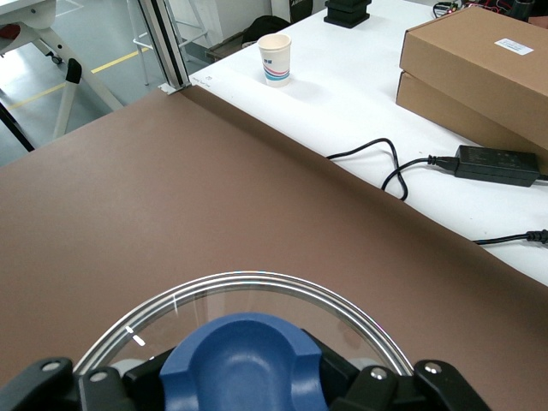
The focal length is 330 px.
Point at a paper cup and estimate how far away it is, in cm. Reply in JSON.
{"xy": [275, 57], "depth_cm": 68.2}
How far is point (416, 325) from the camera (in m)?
0.371
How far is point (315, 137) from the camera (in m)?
0.613
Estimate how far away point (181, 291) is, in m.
0.193
